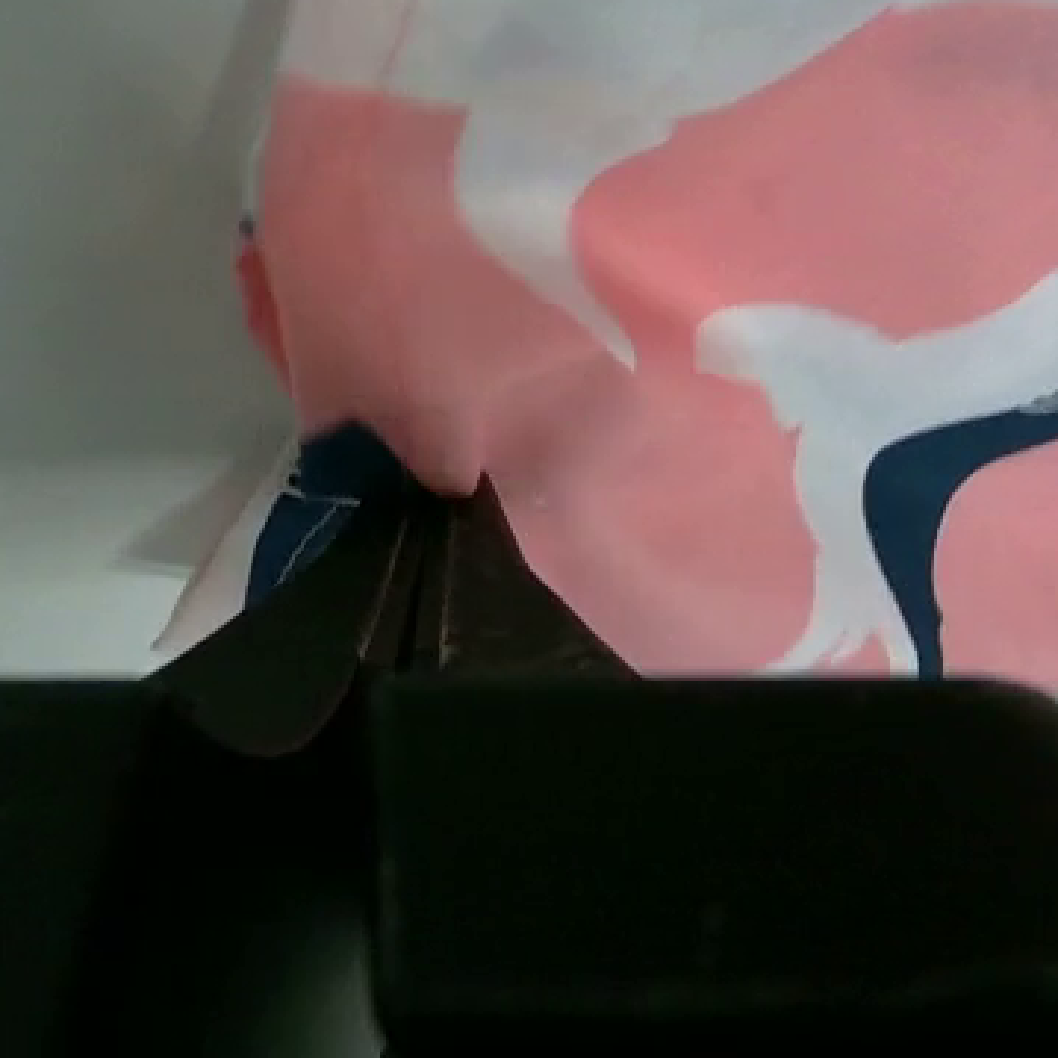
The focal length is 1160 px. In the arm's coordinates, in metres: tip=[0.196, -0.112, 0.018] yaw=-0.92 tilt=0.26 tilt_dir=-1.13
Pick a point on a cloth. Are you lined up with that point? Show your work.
Cloth: at (859, 137)
Going straight down, the gripper lands at: (424, 444)
Offset right in the image ≈ 0.048 m
Offset up in the image ≈ 0.045 m
Image right, in the arm's axes = (cos(yaw), sin(yaw)) = (cos(-0.92), sin(-0.92)) = (0.606, -0.796)
Image up, in the arm's axes = (-sin(yaw), cos(yaw)) = (0.796, 0.606)
Move = offset right · image right + offset up · image up = 0.048 · (0.606, -0.796) + 0.045 · (0.796, 0.606) = (0.065, -0.011) m
Goal = tip + move = (0.196, -0.112) + (0.065, -0.011) = (0.261, -0.123) m
Distance to move = √(0.065² + (-0.011)²) = 0.066 m
Lined up (within 0.02 m)? 0.066 ≥ 0.02, so no
